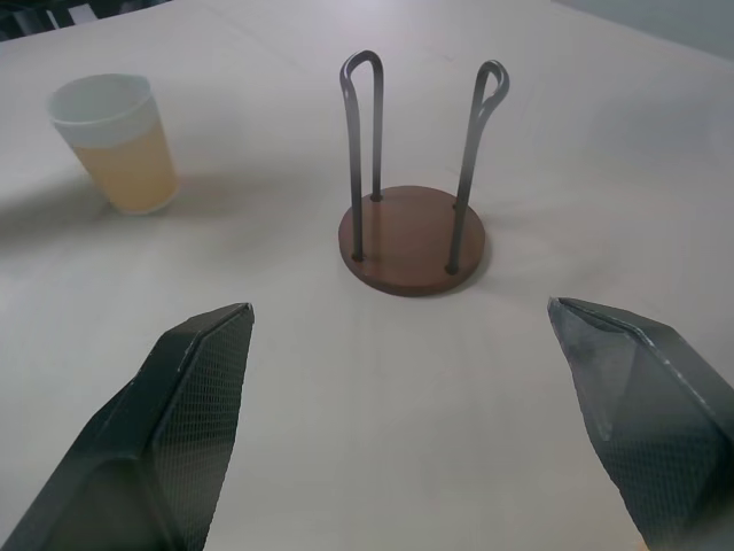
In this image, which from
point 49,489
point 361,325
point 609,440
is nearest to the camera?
point 49,489

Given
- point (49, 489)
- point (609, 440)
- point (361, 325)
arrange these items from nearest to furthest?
point (49, 489)
point (609, 440)
point (361, 325)

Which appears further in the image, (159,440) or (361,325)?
(361,325)

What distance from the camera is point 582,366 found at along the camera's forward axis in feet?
0.288

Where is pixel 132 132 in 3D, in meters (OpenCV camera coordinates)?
(-0.160, -0.100, 0.314)

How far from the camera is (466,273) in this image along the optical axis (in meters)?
0.303

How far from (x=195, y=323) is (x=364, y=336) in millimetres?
202

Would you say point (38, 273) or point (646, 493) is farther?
point (38, 273)

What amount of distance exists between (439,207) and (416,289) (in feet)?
0.266

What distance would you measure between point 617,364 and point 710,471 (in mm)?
21

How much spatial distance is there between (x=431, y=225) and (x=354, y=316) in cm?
9.2

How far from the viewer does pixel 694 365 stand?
66 mm

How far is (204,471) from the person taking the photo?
2.78 inches

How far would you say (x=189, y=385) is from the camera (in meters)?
0.067

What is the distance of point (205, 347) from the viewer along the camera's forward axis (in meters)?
0.074

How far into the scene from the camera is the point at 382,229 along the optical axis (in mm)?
328

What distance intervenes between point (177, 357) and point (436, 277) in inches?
9.49

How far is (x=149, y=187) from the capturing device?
0.347m

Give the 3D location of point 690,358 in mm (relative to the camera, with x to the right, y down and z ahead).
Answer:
(50, 13, 68)

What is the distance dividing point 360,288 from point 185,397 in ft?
0.789

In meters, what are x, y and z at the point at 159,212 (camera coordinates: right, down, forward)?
(-0.162, -0.050, 0.363)

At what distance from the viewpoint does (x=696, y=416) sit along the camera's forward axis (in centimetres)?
6.1

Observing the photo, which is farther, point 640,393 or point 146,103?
point 146,103
